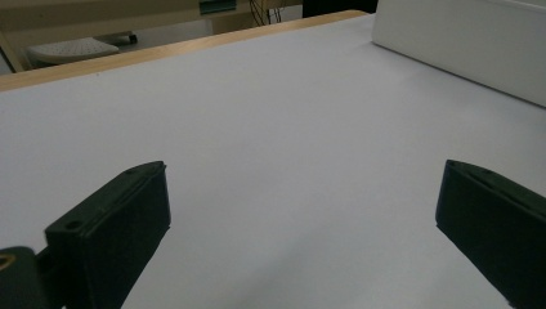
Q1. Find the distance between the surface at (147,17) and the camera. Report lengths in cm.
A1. 127.7 centimeters

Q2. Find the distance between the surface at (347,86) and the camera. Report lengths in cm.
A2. 33.3 centimeters

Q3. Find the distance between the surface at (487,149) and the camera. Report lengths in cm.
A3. 25.5 centimeters

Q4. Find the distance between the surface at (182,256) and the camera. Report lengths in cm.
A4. 16.3 centimeters

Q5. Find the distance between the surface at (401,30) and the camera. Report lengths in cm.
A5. 39.7 centimeters

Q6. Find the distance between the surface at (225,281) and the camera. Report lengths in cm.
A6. 15.4 centimeters

